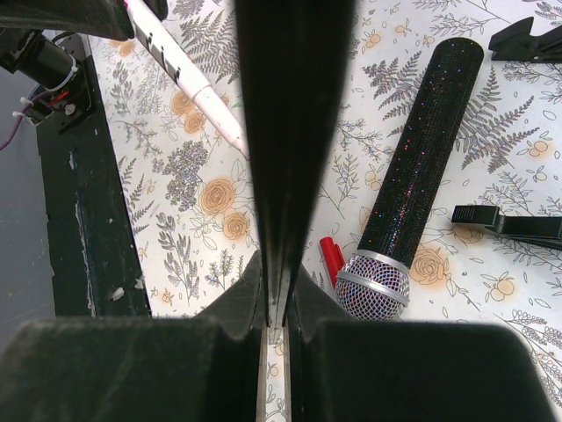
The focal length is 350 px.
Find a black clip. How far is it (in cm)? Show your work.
Location: (514, 43)
Endpoints: (524, 60), (526, 18)
Apparent size = sqrt((526 - 524)**2 + (60 - 18)**2) = 42 px
Real size ~ 3.1 cm
Depth = focal length * real size / apparent size = 350 * 3.1 / 42 = 25.8 cm
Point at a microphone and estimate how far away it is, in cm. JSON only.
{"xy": [373, 285], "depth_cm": 21.8}
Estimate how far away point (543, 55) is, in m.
0.266
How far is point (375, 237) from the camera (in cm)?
23.8
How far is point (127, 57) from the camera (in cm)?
49.7
